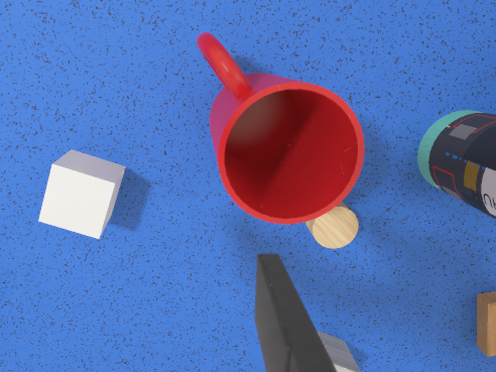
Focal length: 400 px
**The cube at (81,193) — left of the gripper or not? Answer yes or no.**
Yes.

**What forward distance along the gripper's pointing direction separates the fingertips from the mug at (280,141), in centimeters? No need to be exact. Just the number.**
19

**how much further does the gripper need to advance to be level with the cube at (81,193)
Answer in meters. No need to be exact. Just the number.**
0.15

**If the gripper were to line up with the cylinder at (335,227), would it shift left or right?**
right

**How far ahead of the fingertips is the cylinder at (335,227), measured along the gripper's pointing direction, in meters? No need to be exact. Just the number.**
0.17

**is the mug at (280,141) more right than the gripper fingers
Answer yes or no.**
Yes.

